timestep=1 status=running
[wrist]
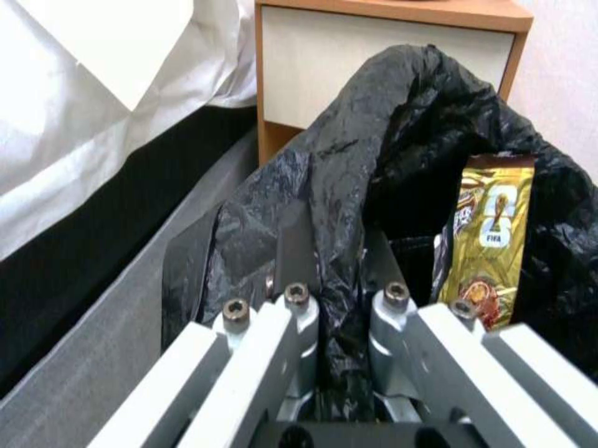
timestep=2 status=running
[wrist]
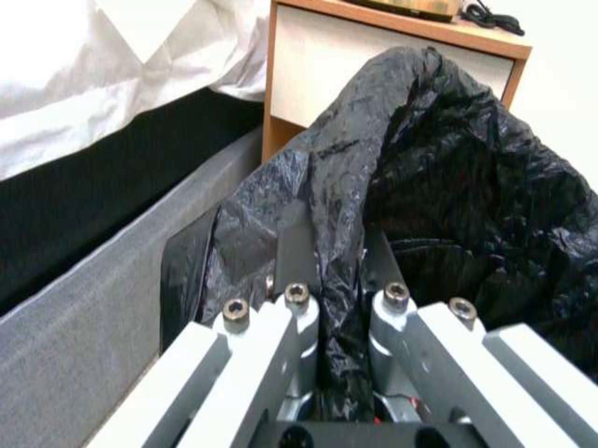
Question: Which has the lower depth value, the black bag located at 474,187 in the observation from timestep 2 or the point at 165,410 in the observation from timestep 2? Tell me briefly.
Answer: the point at 165,410 in the observation from timestep 2

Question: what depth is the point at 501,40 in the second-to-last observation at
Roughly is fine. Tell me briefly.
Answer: Estimated at 15 inches.

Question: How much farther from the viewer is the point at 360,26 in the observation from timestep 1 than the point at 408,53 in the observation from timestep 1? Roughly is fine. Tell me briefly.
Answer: Roughly 11 inches.

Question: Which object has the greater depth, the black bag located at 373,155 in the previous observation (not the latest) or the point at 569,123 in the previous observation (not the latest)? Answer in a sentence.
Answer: I'd go with the point at 569,123 in the previous observation (not the latest).

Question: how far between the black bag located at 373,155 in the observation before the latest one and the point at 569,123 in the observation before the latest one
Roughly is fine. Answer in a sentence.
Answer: They're about 32 inches apart.

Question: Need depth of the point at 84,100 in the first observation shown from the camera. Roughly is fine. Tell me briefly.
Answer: 11 inches.

